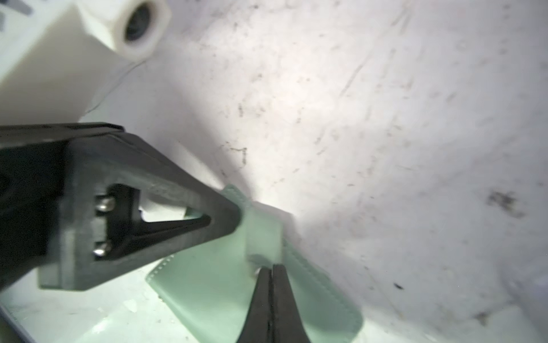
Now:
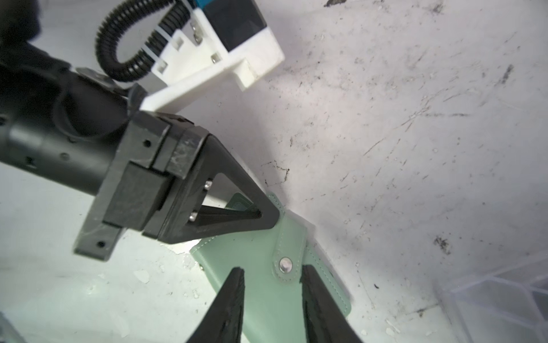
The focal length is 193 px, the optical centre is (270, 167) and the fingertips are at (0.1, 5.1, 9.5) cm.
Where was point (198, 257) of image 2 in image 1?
[155, 288]
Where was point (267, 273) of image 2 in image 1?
[241, 290]
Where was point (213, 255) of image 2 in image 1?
[171, 282]
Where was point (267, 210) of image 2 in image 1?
[217, 212]
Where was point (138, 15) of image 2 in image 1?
out of view
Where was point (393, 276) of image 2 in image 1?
[423, 267]
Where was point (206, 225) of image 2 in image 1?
[132, 253]
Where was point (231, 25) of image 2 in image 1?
out of view
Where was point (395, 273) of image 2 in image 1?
[426, 262]
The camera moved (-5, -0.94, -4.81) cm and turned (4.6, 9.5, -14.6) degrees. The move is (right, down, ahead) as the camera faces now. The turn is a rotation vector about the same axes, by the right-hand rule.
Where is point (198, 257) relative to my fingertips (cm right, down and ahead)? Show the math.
Same point in image 1: (155, 288)
Lens distortion: small
Corrected for the turn = (155, 288) rotated by (-4.6, -9.5, 14.6) degrees = (62, 286)
Parallax in x = 62 − 198 = -136 px
Pixels from centre = 62 − 270 = -208 px
Depth = (focal length × move right − pixels from centre × move ahead) ÷ parallax = (193 × (-5) − (-208) × (-4.81)) ÷ (-136) = (-965 − 1000.48) ÷ (-136) = -1965.48 ÷ (-136) = 14.5 cm
Right of the camera ≈ -5.4 cm
Down from the camera ≈ 6.3 cm
From the fingertips = (right, down, depth) − fingertips = (-5.4, 6.3, 14.5) − (0.1, 5.1, 9.5) = (-5.5, 1.2, 5.0) cm
Between the fingers? no
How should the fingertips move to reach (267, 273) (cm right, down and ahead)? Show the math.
Same point in image 1: (241, 290)
Lens distortion: small
Corrected for the turn = (241, 290) rotated by (-4.6, -9.5, 14.6) degrees = (168, 304)
Parallax in x = 168 − 267 = -99 px
Pixels from centre = 168 − 270 = -102 px
Depth = (focal length × move right − pixels from centre × move ahead) ÷ parallax = (193 × (-5) − (-102) × (-4.81)) ÷ (-99) = (-965 − 490.62) ÷ (-99) = -1455.62 ÷ (-99) = 14.7 cm
Right of the camera ≈ -0.2 cm
Down from the camera ≈ 7.5 cm
From the fingertips = (right, down, depth) − fingertips = (-0.2, 7.5, 14.7) − (0.1, 5.1, 9.5) = (-0.3, 2.4, 5.2) cm
Between the fingers? no
